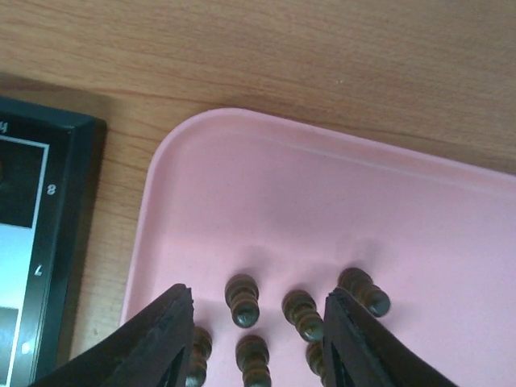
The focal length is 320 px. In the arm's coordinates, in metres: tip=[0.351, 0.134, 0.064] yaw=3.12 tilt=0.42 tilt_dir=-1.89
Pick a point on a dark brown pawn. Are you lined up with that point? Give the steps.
Dark brown pawn: pixel (298, 305)
Where the gripper would land: (248, 261)
Offset right in the image ≈ 0.021 m
Offset up in the image ≈ -0.018 m
Image right, in the arm's axes = (cos(yaw), sin(yaw)) = (cos(3.12), sin(3.12)) = (-1.000, 0.022)
Image up, in the arm's axes = (-sin(yaw), cos(yaw)) = (-0.022, -1.000)
Move = offset right × image right + offset up × image up = 0.021 × (-1.000, 0.022) + (-0.018) × (-0.022, -1.000) = (-0.021, 0.018) m
Target = tip + move = (0.351, 0.134) + (-0.021, 0.018) = (0.330, 0.152) m
Length of the move = √((-0.021)² + 0.018²) = 0.028 m
Lined up (within 0.02 m)? 0.028 ≥ 0.02, so no
